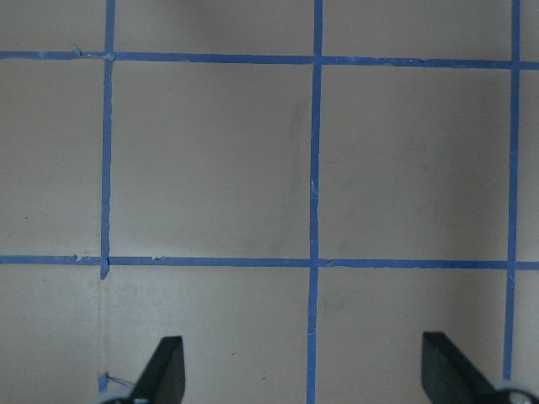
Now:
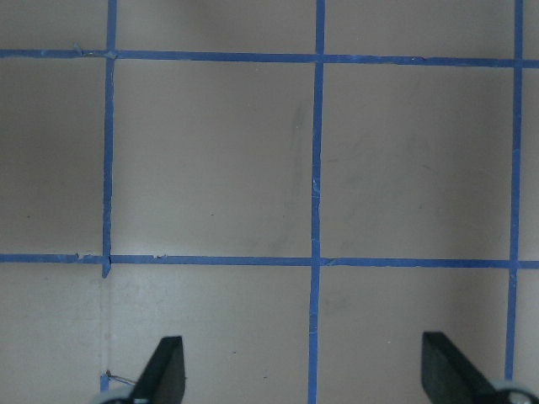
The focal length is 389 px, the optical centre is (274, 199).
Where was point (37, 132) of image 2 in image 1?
[36, 134]
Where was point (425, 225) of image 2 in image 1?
[423, 227]
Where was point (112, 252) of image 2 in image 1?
[110, 254]
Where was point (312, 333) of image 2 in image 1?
[310, 334]
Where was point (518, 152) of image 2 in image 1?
[516, 153]
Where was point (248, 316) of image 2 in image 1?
[247, 317]
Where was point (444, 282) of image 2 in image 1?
[442, 283]
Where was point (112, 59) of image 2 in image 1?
[110, 61]
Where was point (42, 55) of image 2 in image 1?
[41, 56]
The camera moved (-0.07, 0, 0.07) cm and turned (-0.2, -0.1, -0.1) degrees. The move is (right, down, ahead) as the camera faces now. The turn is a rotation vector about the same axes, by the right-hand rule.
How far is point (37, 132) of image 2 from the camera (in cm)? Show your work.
Same point in image 1: (36, 134)
Lens distortion: small
With the camera's turn undone = (36, 134) rotated by (0.2, 0.1, 0.1) degrees = (37, 132)
Parallax in x = 37 − 37 = 0 px, too small to triangulate
Depth ≈ 45.3 cm
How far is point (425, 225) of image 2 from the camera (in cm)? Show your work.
Same point in image 1: (423, 227)
Lens distortion: small
With the camera's turn undone = (423, 227) rotated by (0.2, 0.1, 0.1) degrees = (424, 226)
Parallax in x = 424 − 425 = -1 px, too small to triangulate
Depth ≈ 46.5 cm
